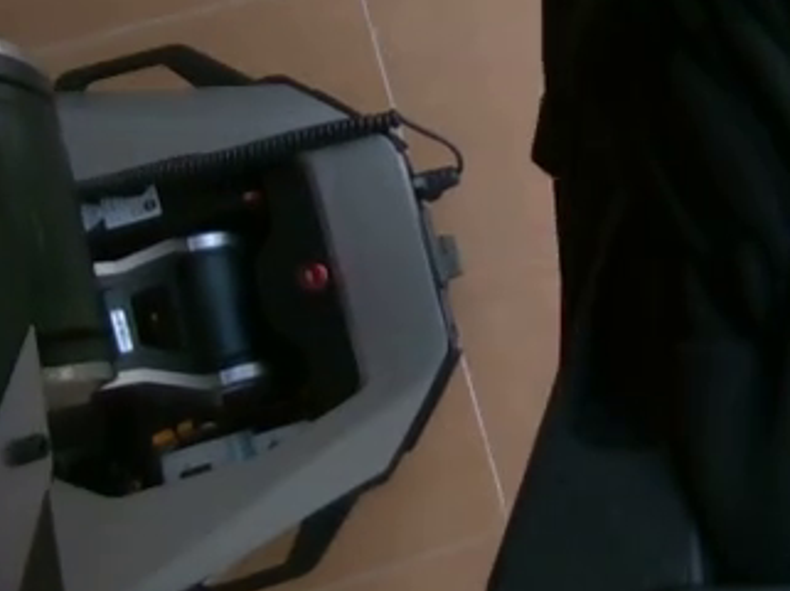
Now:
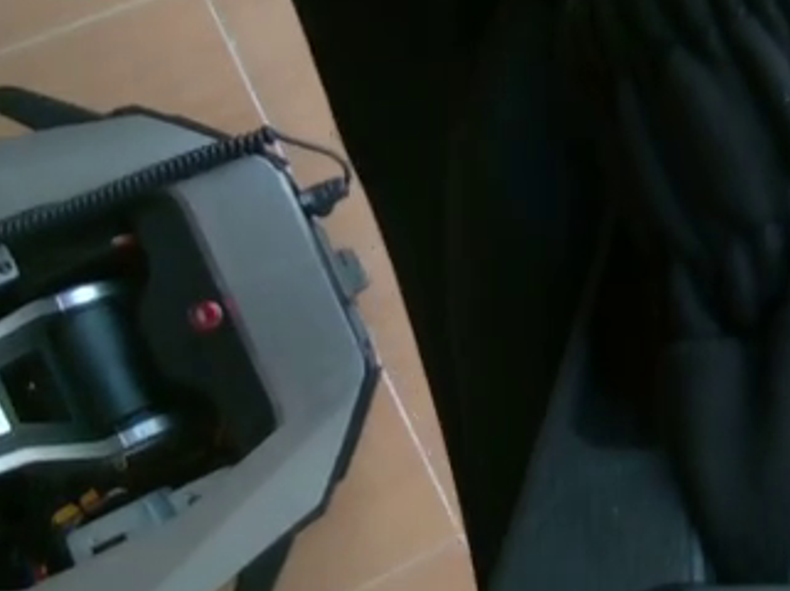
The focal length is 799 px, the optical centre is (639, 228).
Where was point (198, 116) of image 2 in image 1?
[335, 93]
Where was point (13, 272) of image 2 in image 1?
[157, 210]
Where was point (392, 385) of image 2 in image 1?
[468, 371]
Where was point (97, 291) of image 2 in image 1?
[221, 239]
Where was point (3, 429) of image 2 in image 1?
[127, 348]
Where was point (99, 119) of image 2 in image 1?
[251, 84]
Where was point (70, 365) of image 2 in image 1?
[190, 302]
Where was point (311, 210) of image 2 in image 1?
[422, 194]
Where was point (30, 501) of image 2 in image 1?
[136, 419]
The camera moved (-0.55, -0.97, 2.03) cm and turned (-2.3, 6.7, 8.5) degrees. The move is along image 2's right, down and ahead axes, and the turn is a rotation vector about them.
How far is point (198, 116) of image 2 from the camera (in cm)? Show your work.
Same point in image 1: (335, 93)
Lens distortion: small
Corrected for the turn = (335, 93) rotated by (2.3, -6.7, -8.5) degrees = (200, 108)
Shift in y = 108 - 116 = -8 px, too small to triangulate
Depth by eye: about 103.7 cm
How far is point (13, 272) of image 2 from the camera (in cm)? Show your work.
Same point in image 1: (157, 210)
Lens distortion: too large to triangulate
Depth by eye: about 77.5 cm
